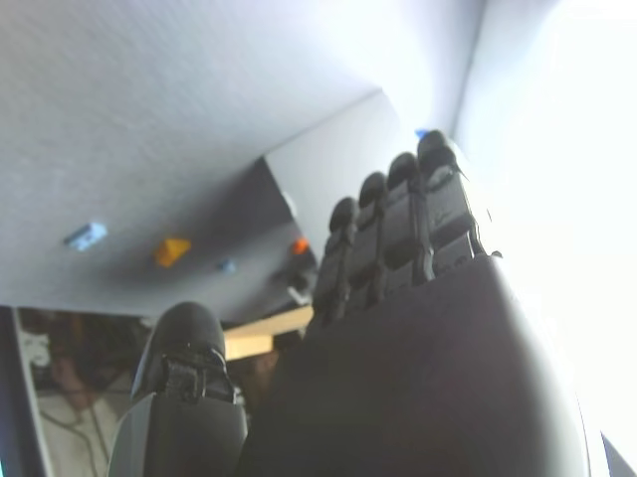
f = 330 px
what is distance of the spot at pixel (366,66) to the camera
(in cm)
It's roughly 30.4 centimetres from the lens.
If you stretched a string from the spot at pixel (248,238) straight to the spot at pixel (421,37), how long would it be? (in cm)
I'd say 34.0 centimetres.
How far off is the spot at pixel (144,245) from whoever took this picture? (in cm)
About 39.0 centimetres from the camera.
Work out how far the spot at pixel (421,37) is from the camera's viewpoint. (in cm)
Around 30.6 centimetres.
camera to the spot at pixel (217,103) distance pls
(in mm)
Around 264 millimetres.
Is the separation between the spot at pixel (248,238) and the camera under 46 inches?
yes
